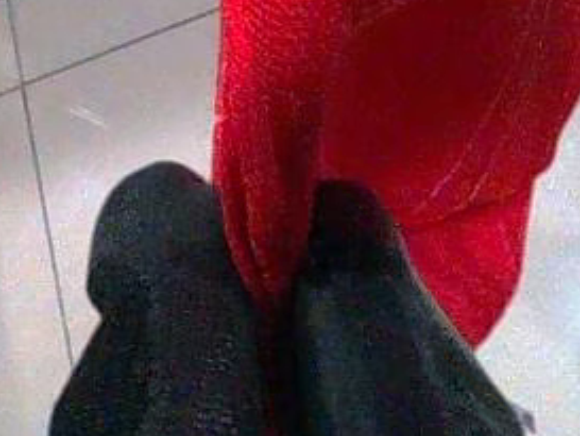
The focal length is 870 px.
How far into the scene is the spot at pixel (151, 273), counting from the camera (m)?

The depth is 0.070 m.

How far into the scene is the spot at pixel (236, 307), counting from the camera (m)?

The depth is 0.070 m.

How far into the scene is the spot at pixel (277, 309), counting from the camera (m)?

The depth is 0.074 m.

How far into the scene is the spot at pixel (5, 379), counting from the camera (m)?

The depth is 0.846 m.

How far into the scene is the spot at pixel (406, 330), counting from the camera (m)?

The depth is 0.066 m.

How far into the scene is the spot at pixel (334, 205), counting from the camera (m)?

The depth is 0.077 m.

